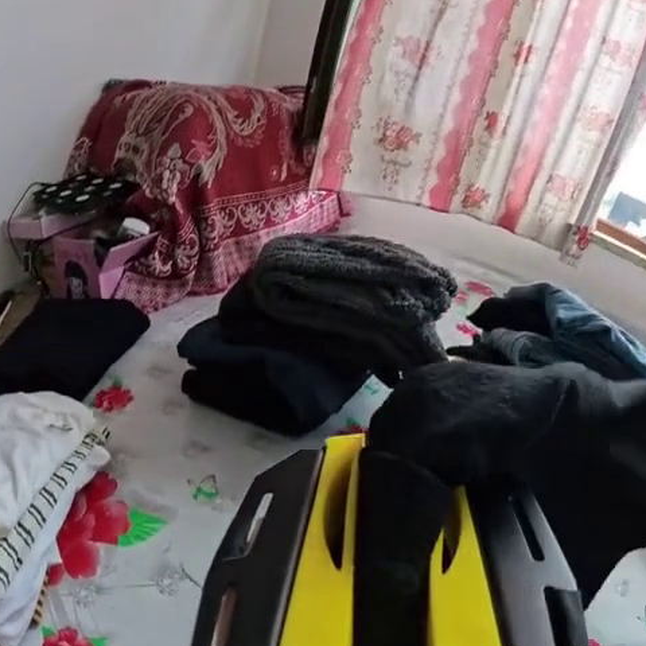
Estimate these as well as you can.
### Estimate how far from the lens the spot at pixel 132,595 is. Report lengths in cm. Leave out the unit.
31.8

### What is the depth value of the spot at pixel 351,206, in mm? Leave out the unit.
1576

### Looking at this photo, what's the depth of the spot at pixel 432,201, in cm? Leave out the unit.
136.9

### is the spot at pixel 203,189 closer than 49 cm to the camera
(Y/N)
N.

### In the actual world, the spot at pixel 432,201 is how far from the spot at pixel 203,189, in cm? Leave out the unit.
82.9

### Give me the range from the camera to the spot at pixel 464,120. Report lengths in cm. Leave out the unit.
123.7

